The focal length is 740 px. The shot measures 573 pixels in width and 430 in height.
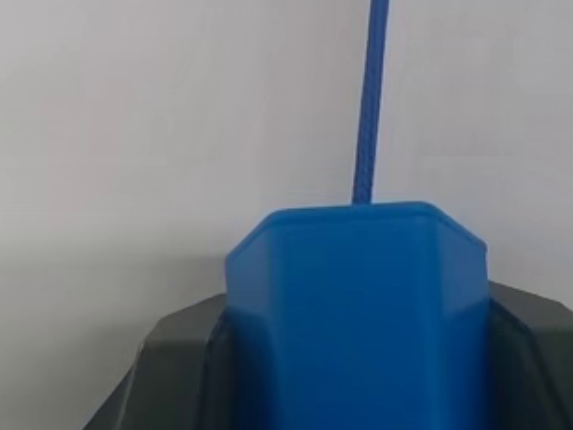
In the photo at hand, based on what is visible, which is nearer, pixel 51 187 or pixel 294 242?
pixel 294 242

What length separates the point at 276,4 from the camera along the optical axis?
116 mm

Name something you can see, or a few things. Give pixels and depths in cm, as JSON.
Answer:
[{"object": "blue block", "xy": [361, 350], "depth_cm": 7.7}]

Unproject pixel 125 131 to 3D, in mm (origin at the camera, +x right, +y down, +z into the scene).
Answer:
(-25, -13, 114)

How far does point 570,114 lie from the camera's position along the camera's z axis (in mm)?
110

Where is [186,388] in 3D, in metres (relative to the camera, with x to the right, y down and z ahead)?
(-0.010, 0.017, 0.069)

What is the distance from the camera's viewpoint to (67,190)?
0.11 meters

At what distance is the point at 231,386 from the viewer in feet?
0.27

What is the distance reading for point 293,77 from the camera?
113 millimetres

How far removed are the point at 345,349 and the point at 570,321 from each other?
24 millimetres

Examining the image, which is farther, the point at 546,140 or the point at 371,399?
the point at 546,140

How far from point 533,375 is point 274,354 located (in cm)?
2.7

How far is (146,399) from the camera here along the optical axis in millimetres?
68

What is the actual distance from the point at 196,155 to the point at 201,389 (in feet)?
0.17

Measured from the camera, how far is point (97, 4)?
0.390ft

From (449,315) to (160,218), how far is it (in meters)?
0.05

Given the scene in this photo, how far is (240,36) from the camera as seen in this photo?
0.12 meters
